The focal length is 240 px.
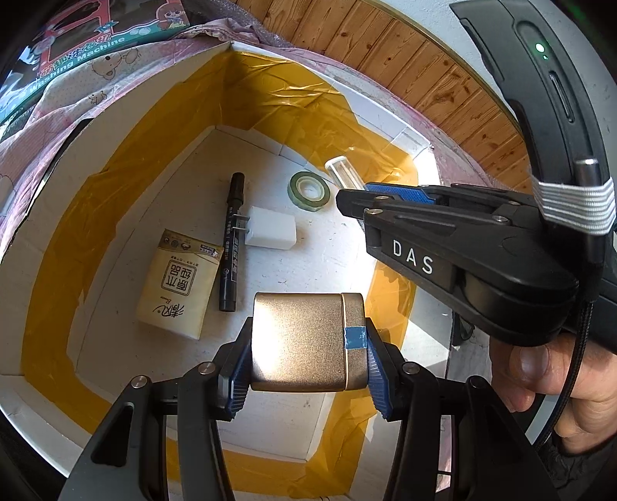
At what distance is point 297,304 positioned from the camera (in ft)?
0.338

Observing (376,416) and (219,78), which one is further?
(219,78)

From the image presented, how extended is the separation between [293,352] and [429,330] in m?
0.079

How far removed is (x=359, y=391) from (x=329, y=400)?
2.04 inches

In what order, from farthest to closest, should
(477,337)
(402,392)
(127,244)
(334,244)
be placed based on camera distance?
(477,337) > (334,244) > (127,244) > (402,392)

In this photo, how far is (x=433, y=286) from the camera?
0.064 metres

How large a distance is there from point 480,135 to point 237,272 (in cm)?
72.9

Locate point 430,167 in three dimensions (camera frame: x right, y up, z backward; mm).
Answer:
(109, 84, -179)

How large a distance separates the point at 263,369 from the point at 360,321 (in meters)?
0.047

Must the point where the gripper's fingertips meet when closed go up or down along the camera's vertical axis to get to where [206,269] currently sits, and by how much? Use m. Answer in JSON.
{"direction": "up", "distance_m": 0.028}

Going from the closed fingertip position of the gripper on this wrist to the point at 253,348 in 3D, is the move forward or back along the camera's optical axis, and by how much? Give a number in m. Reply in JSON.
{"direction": "back", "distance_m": 0.037}

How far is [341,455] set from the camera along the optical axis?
0.416 feet

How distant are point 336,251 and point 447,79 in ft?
1.850

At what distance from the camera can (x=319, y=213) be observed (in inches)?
10.08

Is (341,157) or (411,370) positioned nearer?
(411,370)

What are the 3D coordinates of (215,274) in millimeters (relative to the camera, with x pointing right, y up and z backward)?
(-71, -10, -171)

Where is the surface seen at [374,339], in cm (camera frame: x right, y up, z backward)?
(2.8, -3.3, -9.4)

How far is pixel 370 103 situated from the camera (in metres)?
0.177

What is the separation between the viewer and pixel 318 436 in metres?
0.168

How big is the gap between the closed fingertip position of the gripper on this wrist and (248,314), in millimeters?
79

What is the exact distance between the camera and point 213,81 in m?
0.165

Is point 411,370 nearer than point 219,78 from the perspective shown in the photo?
Yes

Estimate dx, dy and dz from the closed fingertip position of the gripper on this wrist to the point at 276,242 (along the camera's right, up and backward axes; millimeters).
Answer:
(-28, 51, -77)

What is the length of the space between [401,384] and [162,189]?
24.3cm

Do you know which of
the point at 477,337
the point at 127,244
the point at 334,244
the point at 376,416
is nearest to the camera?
the point at 376,416

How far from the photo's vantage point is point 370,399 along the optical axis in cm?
13.5

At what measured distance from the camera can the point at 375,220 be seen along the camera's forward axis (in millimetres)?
88
